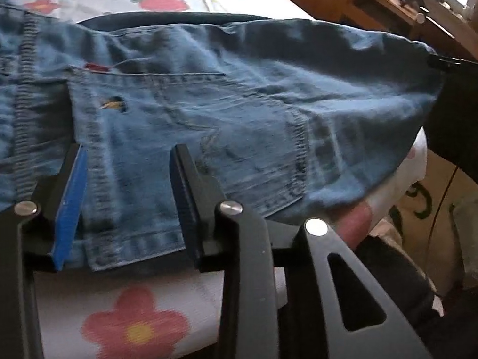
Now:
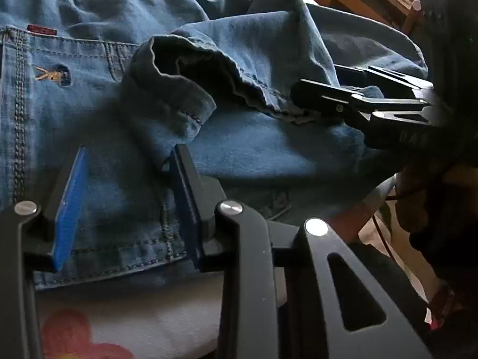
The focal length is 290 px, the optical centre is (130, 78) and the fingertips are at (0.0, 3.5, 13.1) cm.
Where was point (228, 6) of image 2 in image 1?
[247, 35]
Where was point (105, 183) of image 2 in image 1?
[163, 182]
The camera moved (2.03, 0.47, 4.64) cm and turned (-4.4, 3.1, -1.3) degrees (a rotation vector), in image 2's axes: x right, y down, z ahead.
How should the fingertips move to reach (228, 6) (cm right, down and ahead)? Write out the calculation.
In image 1: (247, 35)
Lens distortion: too large to triangulate
Depth ≈ 26.2 cm
Right of the camera ≈ 9.4 cm
Down from the camera ≈ -6.9 cm
Offset = (right, down, depth) - fingertips = (9.4, -6.9, 26.2) - (0.0, 3.5, 13.1) = (9.4, -10.4, 13.1) cm
Between the fingers? no
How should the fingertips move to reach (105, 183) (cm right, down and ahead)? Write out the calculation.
In image 1: (163, 182)
Lens distortion: too large to triangulate
Depth ≈ 12.0 cm
Right of the camera ≈ -1.1 cm
Down from the camera ≈ 4.6 cm
Offset = (right, down, depth) - fingertips = (-1.1, 4.6, 12.0) - (0.0, 3.5, 13.1) = (-1.1, 1.1, -1.1) cm
Between the fingers? yes
